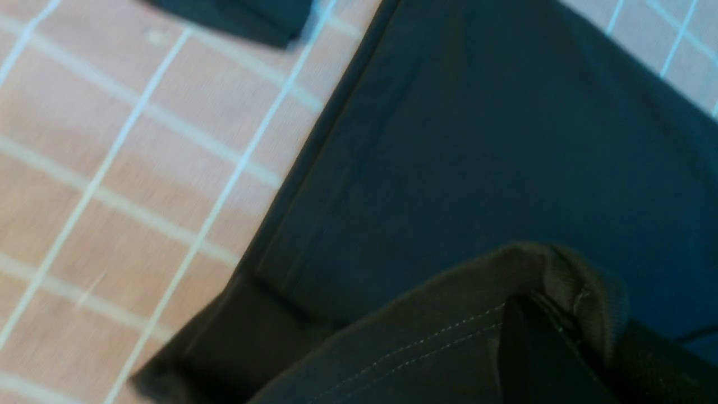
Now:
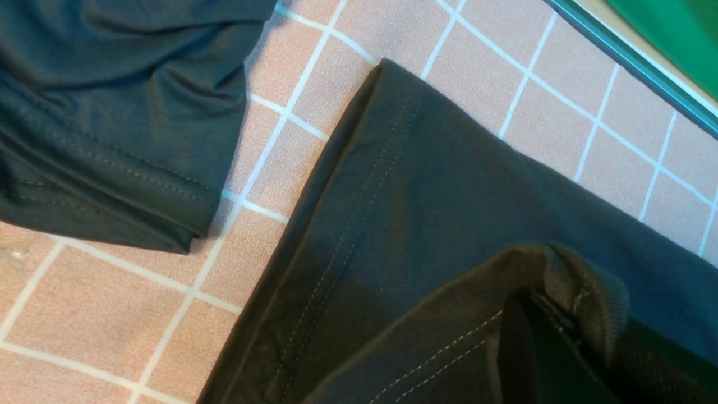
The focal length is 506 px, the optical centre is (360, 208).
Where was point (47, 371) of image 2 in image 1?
[178, 130]
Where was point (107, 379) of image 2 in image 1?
[222, 143]
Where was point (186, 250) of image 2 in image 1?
[284, 47]
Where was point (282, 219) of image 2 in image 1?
[357, 36]
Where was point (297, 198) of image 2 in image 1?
[370, 19]
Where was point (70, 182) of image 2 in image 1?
out of view
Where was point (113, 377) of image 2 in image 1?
[226, 143]
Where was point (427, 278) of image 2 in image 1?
[473, 100]
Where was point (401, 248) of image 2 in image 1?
[453, 72]
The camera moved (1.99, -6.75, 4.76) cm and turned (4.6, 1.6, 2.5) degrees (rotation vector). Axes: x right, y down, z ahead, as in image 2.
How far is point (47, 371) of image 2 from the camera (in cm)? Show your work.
In image 1: (178, 130)
Lens distortion: small
Without the rotation = (178, 130) rotated by (-4.6, -1.6, -2.5) degrees = (161, 179)
Parallax in y = 179 − 371 = -192 px
Pixels from centre = 179 − 208 = -29 px
Depth = (focal length × move down − pixels from centre × move ahead) ÷ parallax = (506 × (-6.75) − (-29) × 4.76) ÷ (-192) = (-3415.5 − (-138.04)) ÷ (-192) = -3277.46 ÷ (-192) = 17.1 cm
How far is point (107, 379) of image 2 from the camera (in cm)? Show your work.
In image 1: (222, 143)
Lens distortion: small
Without the rotation = (222, 143) rotated by (-4.6, -1.6, -2.5) degrees = (206, 190)
Parallax in y = 190 − 379 = -189 px
Pixels from centre = 190 − 208 = -18 px
Depth = (focal length × move down − pixels from centre × move ahead) ÷ parallax = (506 × (-6.75) − (-18) × 4.76) ÷ (-189) = (-3415.5 − (-85.68)) ÷ (-189) = -3329.82 ÷ (-189) = 17.6 cm
